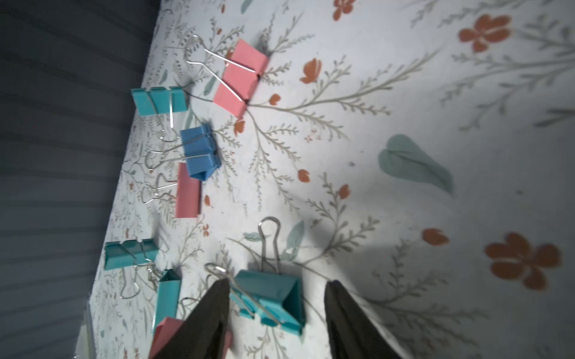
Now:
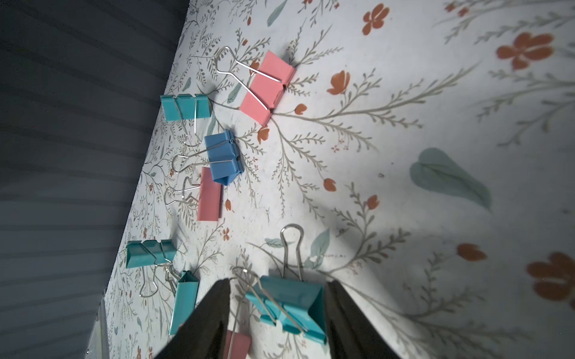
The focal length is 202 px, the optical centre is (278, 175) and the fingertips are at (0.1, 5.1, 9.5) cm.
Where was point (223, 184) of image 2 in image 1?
[201, 179]
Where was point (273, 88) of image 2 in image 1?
[247, 78]
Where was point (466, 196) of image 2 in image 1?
[430, 181]
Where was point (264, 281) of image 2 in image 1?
[244, 276]
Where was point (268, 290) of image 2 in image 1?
[244, 284]
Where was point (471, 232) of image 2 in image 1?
[434, 217]
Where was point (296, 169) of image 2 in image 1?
[272, 161]
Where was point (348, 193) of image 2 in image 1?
[321, 184]
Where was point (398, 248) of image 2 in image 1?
[368, 236]
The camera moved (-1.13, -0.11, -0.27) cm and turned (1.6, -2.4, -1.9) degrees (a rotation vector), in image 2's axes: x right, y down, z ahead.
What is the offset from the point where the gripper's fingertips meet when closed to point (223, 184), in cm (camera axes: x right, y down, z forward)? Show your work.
Same point in image 1: (201, 179)
Lens distortion: small
With the camera's turn undone = (201, 179) rotated by (-1.6, 2.4, 1.9) degrees = (210, 182)
Disparity in x = 210 - 223 = -13 px
Pixels from centre = 210 - 278 = -68 px
Depth = (focal length * move right - pixels from centre * move ahead) / disparity = (202 * (-1.13) - (-68) * (-0.27)) / (-13) = (-228.26 - 18.36) / (-13) = -246.62 / (-13) = 19.0 cm
Right of the camera = (x - centre x) * depth / focal length = (223 - 278) * 19.0 / 202 = -5.2 cm
Down from the camera = (y - centre y) * depth / focal length = (184 - 175) * 19.0 / 202 = 0.8 cm
Offset = (right, down, depth) - fingertips = (-5.2, 0.8, 19.0) - (0.1, 5.1, 9.5) = (-5.3, -4.3, 9.5) cm
Between the fingers? no
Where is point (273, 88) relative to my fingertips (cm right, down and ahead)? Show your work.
Same point in image 1: (247, 78)
Lens distortion: small
With the camera's turn undone = (247, 78) rotated by (-1.6, 2.4, 1.9) degrees = (259, 85)
Disparity in x = 259 - 273 = -14 px
Pixels from centre = 259 - 278 = -19 px
Depth = (focal length * move right - pixels from centre * move ahead) / disparity = (202 * (-1.13) - (-19) * (-0.27)) / (-14) = (-228.26 - 5.13) / (-14) = -233.39 / (-14) = 16.7 cm
Right of the camera ~ -0.4 cm
Down from the camera ~ -6.7 cm
Offset = (right, down, depth) - fingertips = (-0.4, -6.7, 16.7) - (0.1, 5.1, 9.5) = (-0.5, -11.8, 7.2) cm
Between the fingers? no
